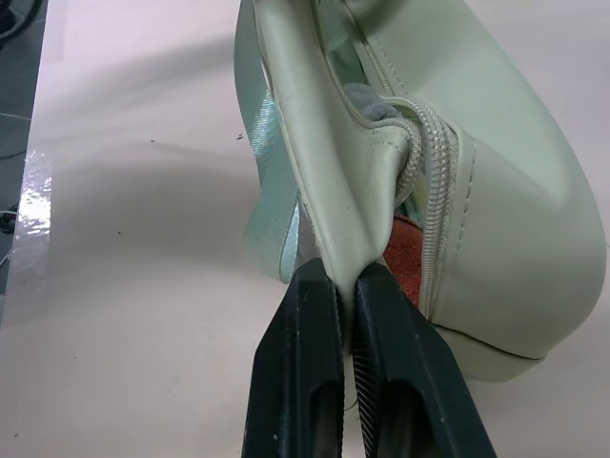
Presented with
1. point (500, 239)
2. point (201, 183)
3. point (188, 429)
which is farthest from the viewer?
point (201, 183)

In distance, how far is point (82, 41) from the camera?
1.387 ft

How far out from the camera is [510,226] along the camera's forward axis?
9.5cm

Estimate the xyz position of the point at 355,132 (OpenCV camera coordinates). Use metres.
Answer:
(0.014, -0.025, 0.099)

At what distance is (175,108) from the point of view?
0.331 meters

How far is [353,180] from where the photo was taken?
0.093 metres

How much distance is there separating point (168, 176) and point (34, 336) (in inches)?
5.32

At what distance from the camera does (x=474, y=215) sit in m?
0.092

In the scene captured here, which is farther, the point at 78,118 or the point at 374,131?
the point at 78,118

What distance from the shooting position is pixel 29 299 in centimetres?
23.8

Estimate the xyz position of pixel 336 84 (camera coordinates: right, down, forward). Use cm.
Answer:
(1.0, -4.0, 10.4)

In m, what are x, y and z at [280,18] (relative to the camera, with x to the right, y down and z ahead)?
(-0.005, -0.057, 0.101)

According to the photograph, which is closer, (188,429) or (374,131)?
(374,131)

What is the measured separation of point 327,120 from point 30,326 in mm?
234

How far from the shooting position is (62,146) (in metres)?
0.322

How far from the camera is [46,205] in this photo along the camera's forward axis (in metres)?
0.283

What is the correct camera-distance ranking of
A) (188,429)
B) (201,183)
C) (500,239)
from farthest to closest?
1. (201,183)
2. (188,429)
3. (500,239)

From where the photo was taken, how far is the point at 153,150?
30.4 centimetres

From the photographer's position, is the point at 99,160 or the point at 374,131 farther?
the point at 99,160

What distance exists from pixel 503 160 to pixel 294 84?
57mm

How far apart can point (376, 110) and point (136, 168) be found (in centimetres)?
24.2

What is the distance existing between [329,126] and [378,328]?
0.051 metres
